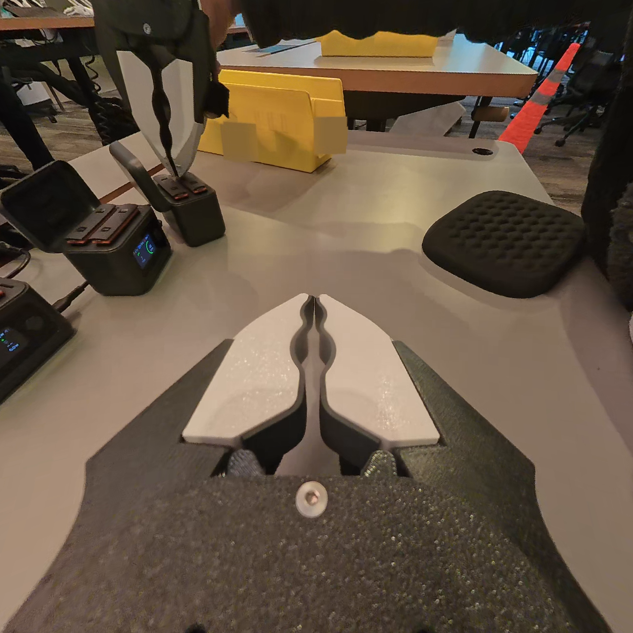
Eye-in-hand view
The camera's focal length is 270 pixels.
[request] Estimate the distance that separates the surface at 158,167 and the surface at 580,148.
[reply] The Euclidean distance from the surface at 158,167 to the surface at 580,148 measures 3.624 m.
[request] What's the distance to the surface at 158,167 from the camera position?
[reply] The surface at 158,167 sits 0.439 m from the camera.
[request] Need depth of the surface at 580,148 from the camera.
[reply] As far as I can tell, the surface at 580,148 is 2.462 m from the camera.
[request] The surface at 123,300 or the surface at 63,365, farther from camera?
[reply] Between the surface at 123,300 and the surface at 63,365, the more distant from the lens is the surface at 123,300.
